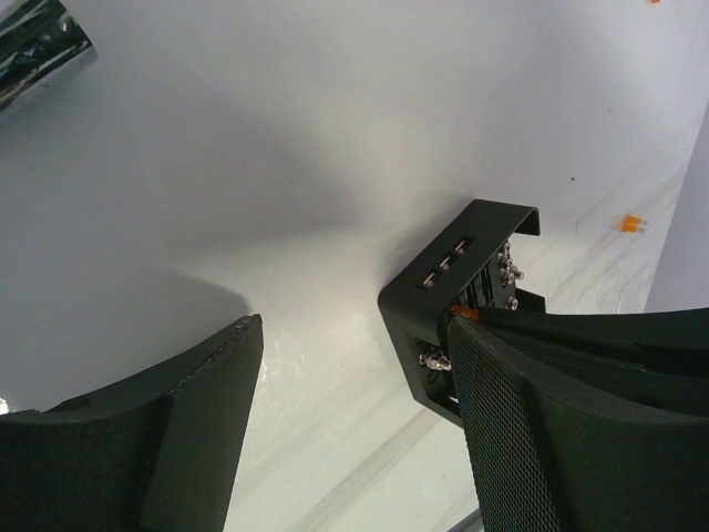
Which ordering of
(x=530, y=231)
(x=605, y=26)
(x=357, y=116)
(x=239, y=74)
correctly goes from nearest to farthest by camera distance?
(x=239, y=74)
(x=357, y=116)
(x=530, y=231)
(x=605, y=26)

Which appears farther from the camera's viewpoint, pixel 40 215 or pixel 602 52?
pixel 602 52

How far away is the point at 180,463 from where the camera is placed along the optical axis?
8.4cm

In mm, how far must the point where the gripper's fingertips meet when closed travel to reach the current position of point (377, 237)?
49

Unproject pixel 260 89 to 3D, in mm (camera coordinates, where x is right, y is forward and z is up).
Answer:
(-29, 133, 55)

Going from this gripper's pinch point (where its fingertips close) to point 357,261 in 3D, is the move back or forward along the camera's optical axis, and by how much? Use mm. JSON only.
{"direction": "forward", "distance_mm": 30}

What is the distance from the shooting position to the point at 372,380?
208 mm

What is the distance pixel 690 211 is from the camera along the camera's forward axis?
1.908ft

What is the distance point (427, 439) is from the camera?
26.0 cm

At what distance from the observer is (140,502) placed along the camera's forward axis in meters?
0.069

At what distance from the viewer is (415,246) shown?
0.205 metres

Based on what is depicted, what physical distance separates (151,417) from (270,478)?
12.1 cm

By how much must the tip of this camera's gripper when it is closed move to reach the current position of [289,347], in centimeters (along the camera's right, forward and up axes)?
(-1.9, 1.7, -1.3)

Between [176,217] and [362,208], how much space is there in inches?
2.94

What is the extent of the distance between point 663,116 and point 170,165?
495 mm

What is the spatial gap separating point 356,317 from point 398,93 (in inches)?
3.70

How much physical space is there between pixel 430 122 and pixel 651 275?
0.544m

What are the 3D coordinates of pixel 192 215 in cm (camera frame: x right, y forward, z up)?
(-4.8, 12.8, 1.6)

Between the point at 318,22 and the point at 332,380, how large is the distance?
138 mm

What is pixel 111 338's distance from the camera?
0.396 feet

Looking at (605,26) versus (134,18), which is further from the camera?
(605,26)

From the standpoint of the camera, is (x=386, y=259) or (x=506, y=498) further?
(x=386, y=259)

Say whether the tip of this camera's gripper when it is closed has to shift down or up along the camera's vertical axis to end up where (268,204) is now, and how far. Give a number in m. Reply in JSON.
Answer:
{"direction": "up", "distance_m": 0.039}

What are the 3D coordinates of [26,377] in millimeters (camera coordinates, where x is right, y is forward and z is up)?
(-84, 109, -28)

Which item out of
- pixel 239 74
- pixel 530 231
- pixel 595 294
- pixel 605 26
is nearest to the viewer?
pixel 239 74

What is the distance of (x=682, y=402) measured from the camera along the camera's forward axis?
12.2cm

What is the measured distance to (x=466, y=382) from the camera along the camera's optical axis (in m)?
0.127
